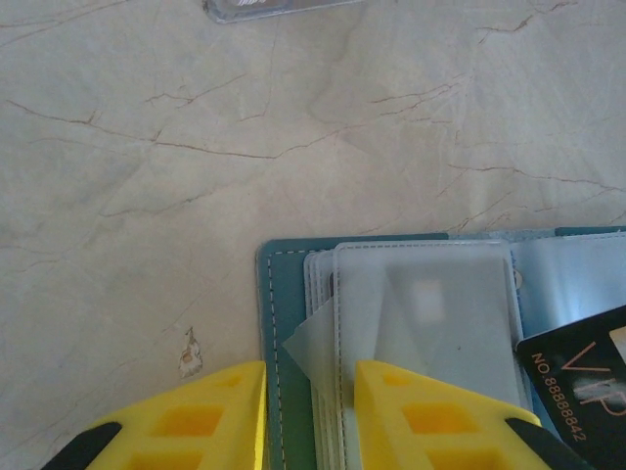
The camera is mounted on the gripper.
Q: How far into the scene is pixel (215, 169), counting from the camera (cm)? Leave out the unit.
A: 9.8
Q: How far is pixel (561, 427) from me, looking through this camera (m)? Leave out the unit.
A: 0.100
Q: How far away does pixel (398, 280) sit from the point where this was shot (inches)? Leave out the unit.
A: 3.8
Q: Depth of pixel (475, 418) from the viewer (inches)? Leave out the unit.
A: 2.5
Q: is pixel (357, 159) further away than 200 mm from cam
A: No
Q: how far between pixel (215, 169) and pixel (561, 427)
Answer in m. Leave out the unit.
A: 0.113
